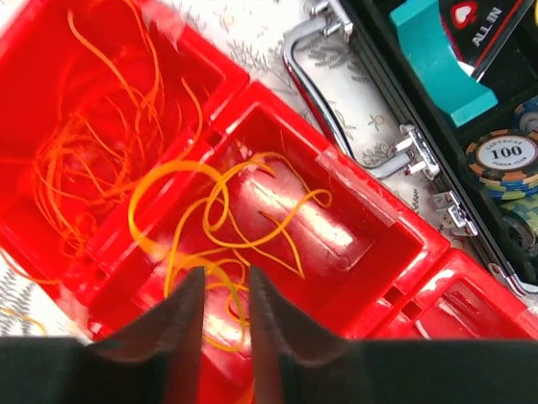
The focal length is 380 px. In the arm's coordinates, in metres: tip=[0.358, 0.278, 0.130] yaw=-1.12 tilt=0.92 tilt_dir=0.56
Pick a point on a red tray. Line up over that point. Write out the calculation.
Red tray: pixel (385, 277)
Going straight down, the gripper lands at: (252, 262)
Offset right in the picture ≈ 0.070 m
Offset up in the picture ≈ -0.003 m
Picture right, in the arm's axes = (cos(yaw), sin(yaw)) = (cos(-1.12), sin(-1.12)) = (0.436, -0.900)
Picture up, in the arm's axes = (-sin(yaw), cos(yaw)) = (0.900, 0.436)
Move = offset right × picture right + offset up × picture up = 0.070 × (0.436, -0.900) + (-0.003) × (0.900, 0.436) = (0.028, -0.064) m
Target = tip + move = (0.358, 0.278) + (0.028, -0.064) = (0.386, 0.214) m
Distance to move = √(0.028² + (-0.064)²) = 0.070 m
Lined up before the move (within 0.02 m)? 0.070 ≥ 0.02, so no
